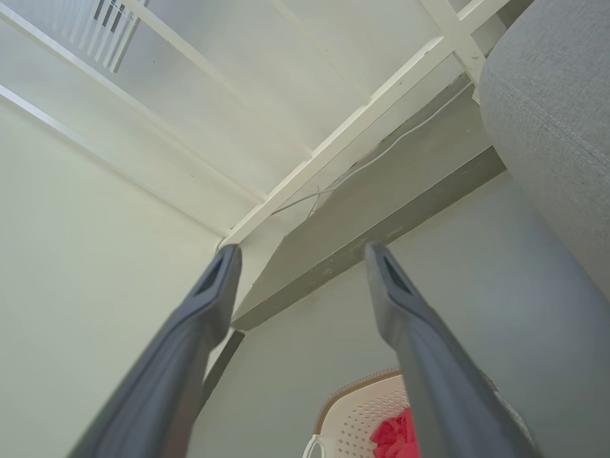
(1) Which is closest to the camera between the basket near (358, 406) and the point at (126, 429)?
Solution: the point at (126, 429)
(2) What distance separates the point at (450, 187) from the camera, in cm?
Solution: 65.6 cm
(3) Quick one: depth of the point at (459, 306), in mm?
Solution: 544 mm
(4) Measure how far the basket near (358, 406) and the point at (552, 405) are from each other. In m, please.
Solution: 0.248 m
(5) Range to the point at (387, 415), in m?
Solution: 0.480 m
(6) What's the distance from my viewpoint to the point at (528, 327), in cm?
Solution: 44.6 cm
